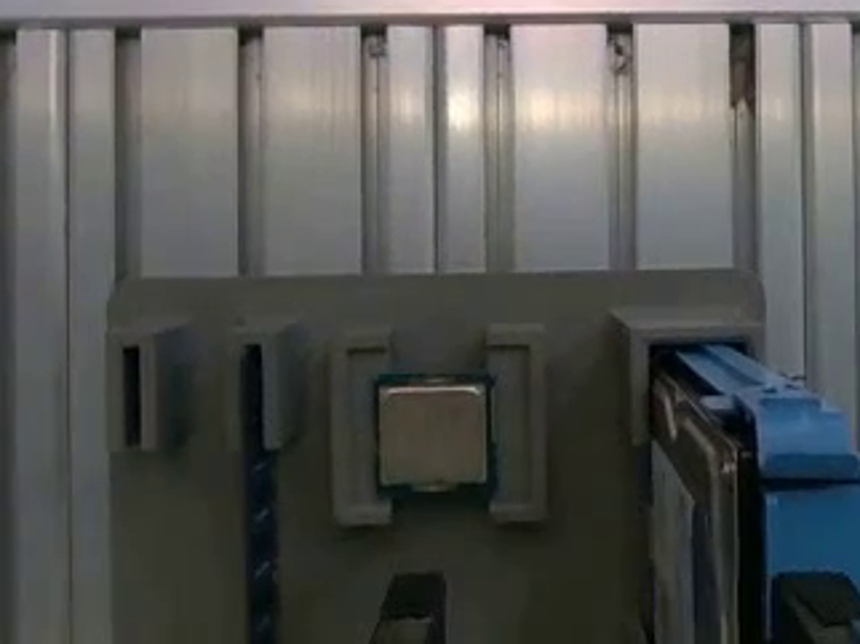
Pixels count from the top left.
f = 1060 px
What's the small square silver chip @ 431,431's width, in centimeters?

3.3 cm

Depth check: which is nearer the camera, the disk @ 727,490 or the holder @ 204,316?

The disk

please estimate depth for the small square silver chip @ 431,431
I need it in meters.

0.320 m

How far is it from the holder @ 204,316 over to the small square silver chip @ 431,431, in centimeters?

8.0 cm

